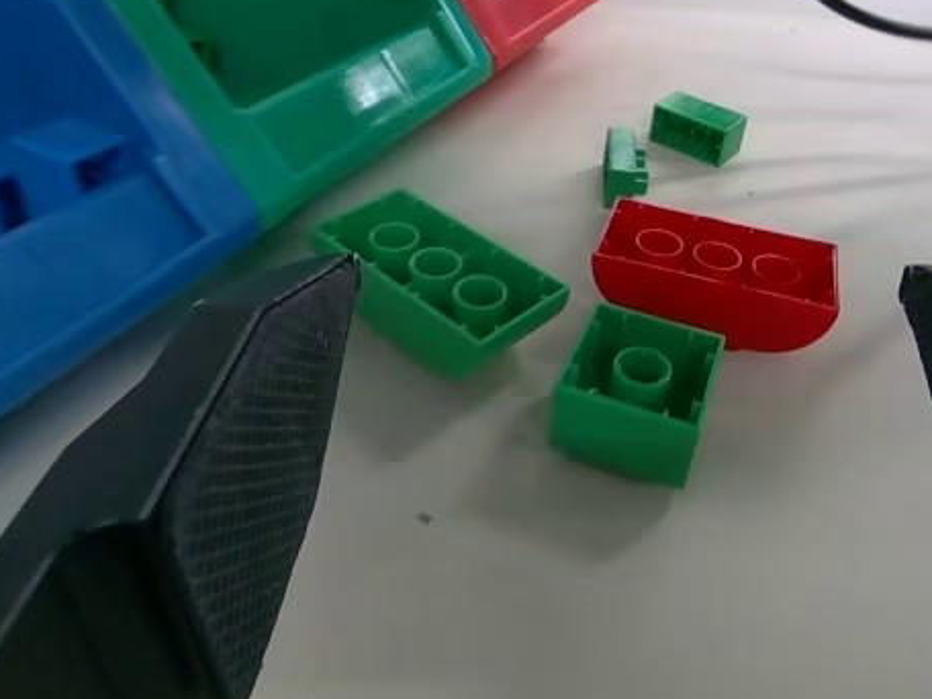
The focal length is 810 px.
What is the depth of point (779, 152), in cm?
30.4
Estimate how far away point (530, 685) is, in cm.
13.0
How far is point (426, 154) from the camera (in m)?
0.28
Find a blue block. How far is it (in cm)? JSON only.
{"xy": [78, 201], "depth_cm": 15.9}
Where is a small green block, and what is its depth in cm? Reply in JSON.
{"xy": [691, 125], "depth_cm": 29.3}
